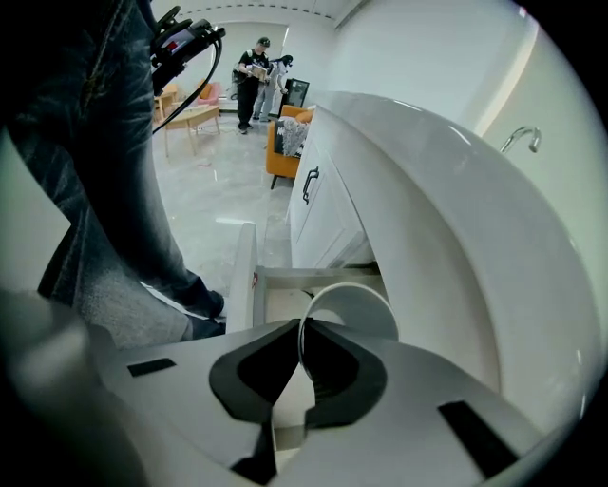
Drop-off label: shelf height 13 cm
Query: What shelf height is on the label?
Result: The label gives a shelf height of 13 cm.
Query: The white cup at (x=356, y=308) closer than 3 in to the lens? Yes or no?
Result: No.
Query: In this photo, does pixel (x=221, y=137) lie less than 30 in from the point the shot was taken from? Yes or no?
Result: No.
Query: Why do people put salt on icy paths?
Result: Salt lowers the freezing point of water, which helps the ice melt.
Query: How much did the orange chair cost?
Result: Can't tell from the photo.
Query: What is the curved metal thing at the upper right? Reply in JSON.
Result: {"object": "faucet"}
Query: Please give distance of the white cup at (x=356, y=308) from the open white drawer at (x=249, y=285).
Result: 4.1 in.
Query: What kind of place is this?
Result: It is an indoor room with white cabinets, a shiny tiled floor and some furniture.
